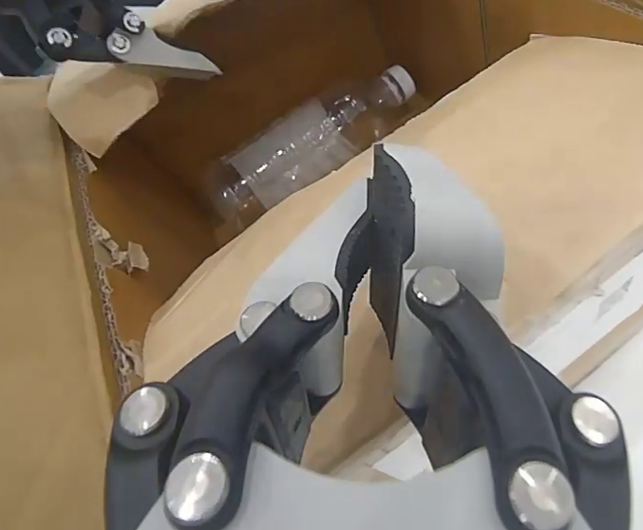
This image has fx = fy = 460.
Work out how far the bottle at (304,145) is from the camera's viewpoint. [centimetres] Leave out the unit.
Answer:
33.3
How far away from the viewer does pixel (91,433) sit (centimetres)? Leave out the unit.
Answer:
15.2
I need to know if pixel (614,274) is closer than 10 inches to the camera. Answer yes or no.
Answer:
Yes
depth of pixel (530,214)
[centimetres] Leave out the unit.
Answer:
13.4
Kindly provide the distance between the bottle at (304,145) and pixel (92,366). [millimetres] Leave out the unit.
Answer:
213
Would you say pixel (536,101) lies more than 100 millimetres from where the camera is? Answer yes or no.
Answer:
Yes
